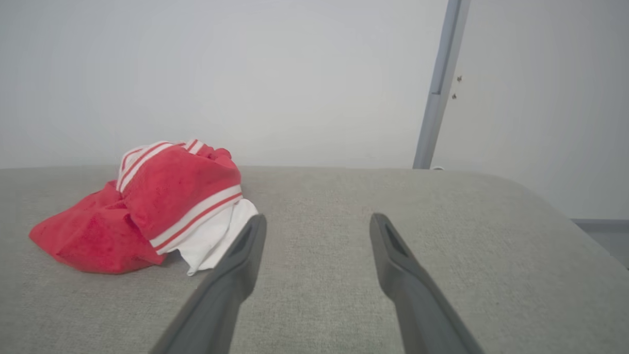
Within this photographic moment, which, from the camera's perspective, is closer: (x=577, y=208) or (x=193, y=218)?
(x=193, y=218)

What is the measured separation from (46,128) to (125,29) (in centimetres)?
32.5

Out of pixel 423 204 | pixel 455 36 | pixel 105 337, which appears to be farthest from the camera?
pixel 455 36

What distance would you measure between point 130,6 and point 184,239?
1.668 ft

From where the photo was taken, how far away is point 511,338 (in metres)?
0.192

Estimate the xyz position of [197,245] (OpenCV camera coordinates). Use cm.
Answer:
(-10.8, 6.3, 23.3)

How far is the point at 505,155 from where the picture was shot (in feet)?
1.990

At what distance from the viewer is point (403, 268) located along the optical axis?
7.7cm

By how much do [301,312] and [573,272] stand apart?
0.271 metres

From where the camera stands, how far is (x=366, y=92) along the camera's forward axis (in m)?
0.545

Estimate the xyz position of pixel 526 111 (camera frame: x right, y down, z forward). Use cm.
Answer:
(47.1, -14.7, 55.9)

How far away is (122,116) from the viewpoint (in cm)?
55.9

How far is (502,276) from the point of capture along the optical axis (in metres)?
0.241

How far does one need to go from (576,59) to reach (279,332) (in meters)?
0.747

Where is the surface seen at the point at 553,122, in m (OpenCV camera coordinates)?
(0.546, -0.124, 0.569)

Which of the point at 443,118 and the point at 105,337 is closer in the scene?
the point at 105,337

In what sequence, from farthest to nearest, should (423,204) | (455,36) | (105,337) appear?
(455,36) > (423,204) > (105,337)

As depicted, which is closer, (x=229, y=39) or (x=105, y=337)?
(x=105, y=337)

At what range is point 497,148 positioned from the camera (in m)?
0.600

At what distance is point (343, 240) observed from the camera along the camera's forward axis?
0.274 m

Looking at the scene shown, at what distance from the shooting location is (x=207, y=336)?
65 millimetres

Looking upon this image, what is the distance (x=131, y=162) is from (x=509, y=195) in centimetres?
48.2

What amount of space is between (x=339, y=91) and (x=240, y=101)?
0.709 feet
